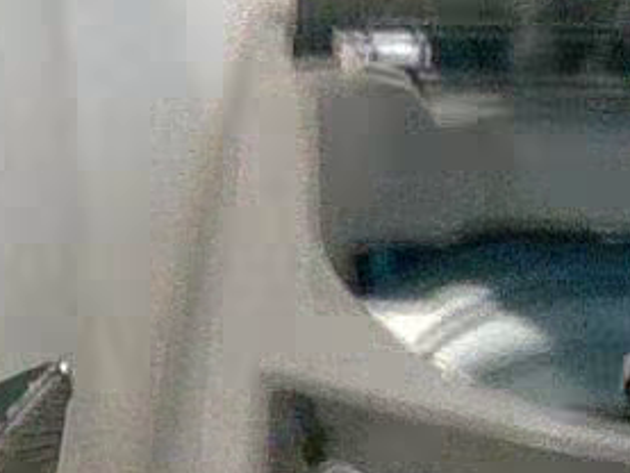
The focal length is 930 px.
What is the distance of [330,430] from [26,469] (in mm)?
138

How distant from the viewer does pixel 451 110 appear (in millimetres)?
490

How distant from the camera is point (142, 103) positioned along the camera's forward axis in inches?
26.49

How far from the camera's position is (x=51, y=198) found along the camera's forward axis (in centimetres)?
64.7

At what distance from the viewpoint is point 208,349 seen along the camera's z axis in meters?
0.255

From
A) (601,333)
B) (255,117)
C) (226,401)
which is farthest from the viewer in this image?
(601,333)

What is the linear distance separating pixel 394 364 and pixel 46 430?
0.164 meters

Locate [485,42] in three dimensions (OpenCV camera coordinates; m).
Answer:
(0.087, -0.101, 0.495)

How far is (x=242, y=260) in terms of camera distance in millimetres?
305

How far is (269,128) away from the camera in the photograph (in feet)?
1.385

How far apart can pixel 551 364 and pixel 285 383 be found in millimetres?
341

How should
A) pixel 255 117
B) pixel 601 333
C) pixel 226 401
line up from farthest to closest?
1. pixel 601 333
2. pixel 255 117
3. pixel 226 401

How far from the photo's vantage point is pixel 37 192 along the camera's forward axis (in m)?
0.614

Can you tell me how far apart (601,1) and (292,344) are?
31.7 cm

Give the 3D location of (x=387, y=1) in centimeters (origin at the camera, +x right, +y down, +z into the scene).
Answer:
(3.6, -12.0, 48.2)

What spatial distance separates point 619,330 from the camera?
21.40 inches

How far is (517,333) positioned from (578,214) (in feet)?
0.252

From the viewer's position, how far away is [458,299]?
0.524 meters

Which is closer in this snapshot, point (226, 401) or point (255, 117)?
point (226, 401)

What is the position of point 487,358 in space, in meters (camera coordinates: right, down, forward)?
(0.098, 0.070, 0.542)

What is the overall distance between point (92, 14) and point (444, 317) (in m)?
0.328

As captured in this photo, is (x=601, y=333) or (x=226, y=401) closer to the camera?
(x=226, y=401)
